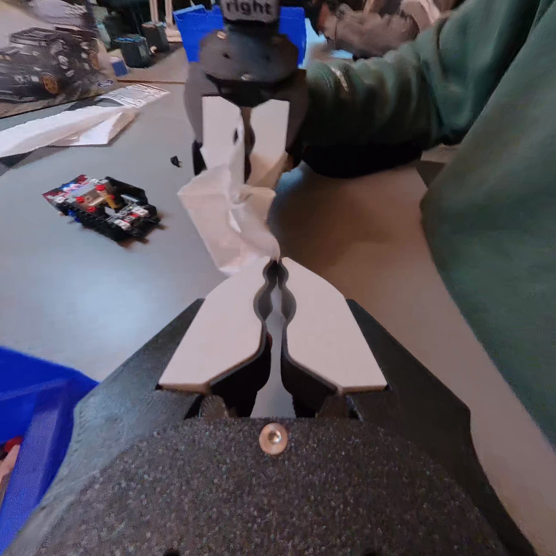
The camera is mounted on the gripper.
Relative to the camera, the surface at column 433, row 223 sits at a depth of 24 centimetres.
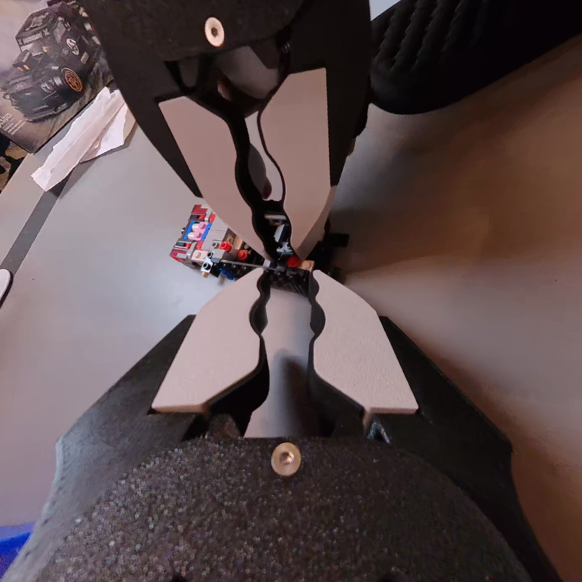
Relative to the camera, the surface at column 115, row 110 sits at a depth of 34 centimetres.
